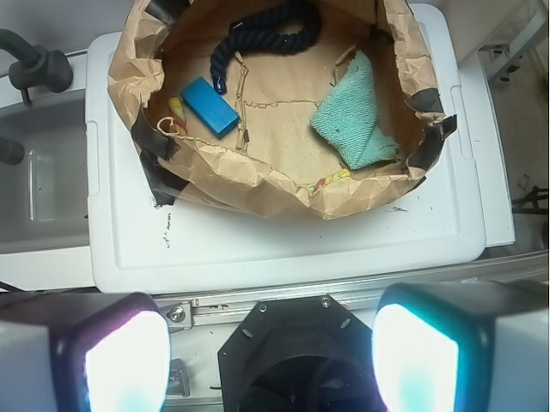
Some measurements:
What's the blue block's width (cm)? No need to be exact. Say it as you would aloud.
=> Three centimetres.
